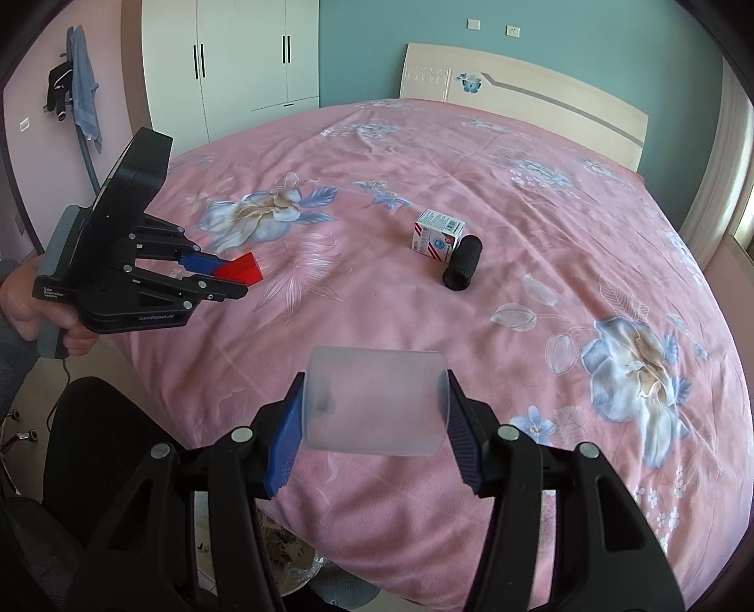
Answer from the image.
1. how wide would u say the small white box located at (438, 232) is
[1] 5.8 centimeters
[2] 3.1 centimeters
[1] 5.8 centimeters
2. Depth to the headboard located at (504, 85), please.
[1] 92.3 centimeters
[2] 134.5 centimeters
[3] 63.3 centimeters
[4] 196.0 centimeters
[2] 134.5 centimeters
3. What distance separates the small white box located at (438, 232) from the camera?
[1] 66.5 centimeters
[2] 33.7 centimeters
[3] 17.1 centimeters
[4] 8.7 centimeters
[2] 33.7 centimeters
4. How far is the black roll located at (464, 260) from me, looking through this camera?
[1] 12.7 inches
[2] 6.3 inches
[1] 12.7 inches
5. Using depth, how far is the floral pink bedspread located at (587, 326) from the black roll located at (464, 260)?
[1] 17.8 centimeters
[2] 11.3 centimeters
[1] 17.8 centimeters
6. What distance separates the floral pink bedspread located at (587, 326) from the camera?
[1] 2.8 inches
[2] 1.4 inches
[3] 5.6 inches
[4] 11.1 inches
[4] 11.1 inches
